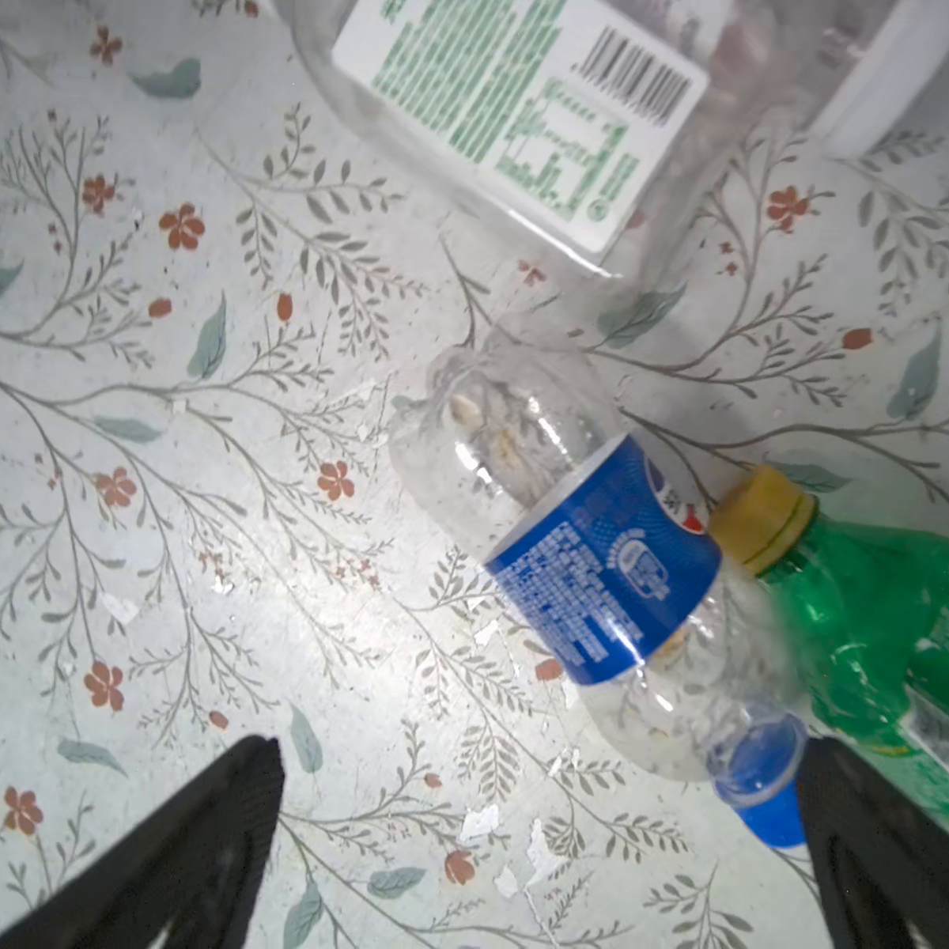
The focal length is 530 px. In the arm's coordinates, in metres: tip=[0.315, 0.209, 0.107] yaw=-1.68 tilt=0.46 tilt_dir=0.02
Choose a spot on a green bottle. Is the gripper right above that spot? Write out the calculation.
Green bottle: pixel (945, 670)
Spot straight below the gripper: (560, 671)
Gap right in the image: about 0.113 m
Gap up in the image: about -0.007 m
Image right, in the arm's axes = (cos(yaw), sin(yaw)) = (cos(-1.68), sin(-1.68)) = (-0.109, -0.994)
Image up, in the arm's axes = (-sin(yaw), cos(yaw)) = (0.994, -0.109)
Move = gap right * image right + gap up * image up = 0.113 * (-0.109, -0.994) + (-0.007) * (0.994, -0.109) = (-0.019, -0.112) m
Target = tip + move = (0.315, 0.209) + (-0.019, -0.112) = (0.296, 0.097) m
Length of the move = sqrt((-0.019)^2 + (-0.112)^2) = 0.114 m
Lined up (within 0.02 m)? 0.114 >= 0.02, so no
